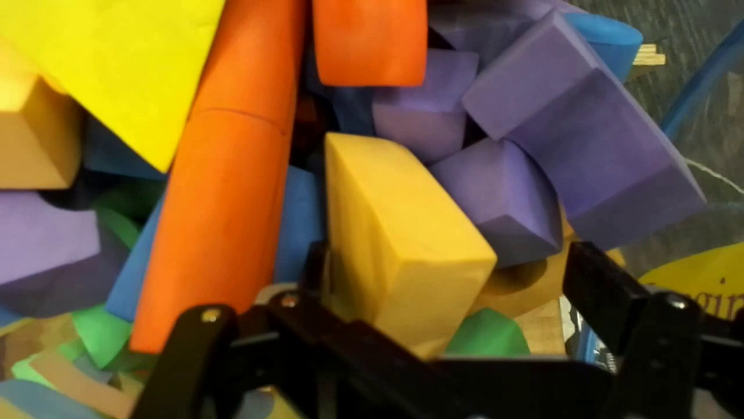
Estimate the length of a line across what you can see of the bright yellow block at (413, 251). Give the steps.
Actual size ≈ 6.1 cm
Endpoints: (328, 209), (481, 286)
Size in pixels = sqrt((481 - 328)^2 + (286 - 209)^2) = 171 px
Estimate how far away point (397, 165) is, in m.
0.157
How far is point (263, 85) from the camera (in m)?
0.142
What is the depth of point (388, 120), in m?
0.172
